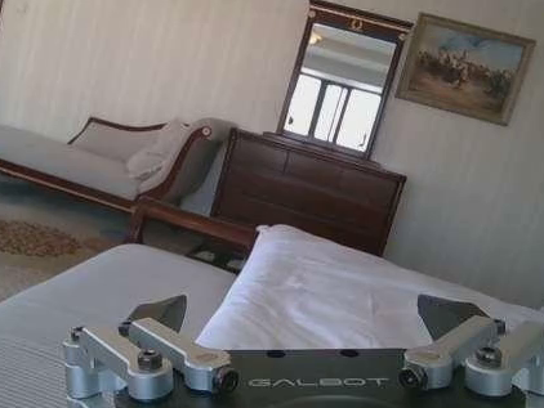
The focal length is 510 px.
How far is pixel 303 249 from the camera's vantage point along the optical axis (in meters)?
1.587

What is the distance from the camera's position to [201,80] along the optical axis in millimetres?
3764

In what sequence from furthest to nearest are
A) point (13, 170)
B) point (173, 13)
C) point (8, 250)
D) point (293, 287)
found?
point (173, 13) → point (13, 170) → point (8, 250) → point (293, 287)

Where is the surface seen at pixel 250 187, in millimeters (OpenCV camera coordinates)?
(-140, -111, 3325)

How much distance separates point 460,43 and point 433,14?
27.4 cm

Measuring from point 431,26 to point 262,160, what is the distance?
1530mm

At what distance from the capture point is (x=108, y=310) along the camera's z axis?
4.051 feet

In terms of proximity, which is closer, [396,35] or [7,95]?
[396,35]

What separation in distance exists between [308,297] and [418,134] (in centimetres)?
271.1

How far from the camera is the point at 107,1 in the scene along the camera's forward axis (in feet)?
12.379

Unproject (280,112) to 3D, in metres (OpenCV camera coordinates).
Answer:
(0.059, -0.671, 3.704)

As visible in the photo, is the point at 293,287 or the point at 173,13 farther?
the point at 173,13

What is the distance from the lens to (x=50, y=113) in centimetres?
393.8

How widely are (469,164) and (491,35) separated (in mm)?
900

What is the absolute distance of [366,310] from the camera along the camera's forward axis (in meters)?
1.166

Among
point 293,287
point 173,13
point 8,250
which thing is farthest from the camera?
point 173,13

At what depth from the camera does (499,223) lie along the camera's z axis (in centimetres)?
360.7

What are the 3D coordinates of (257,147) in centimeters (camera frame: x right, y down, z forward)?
(-9.8, -36.9, 328.9)

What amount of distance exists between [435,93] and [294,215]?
134.3cm

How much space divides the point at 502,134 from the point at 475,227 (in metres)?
0.681

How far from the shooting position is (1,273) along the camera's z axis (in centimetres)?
231.1

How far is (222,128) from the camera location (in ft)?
10.530
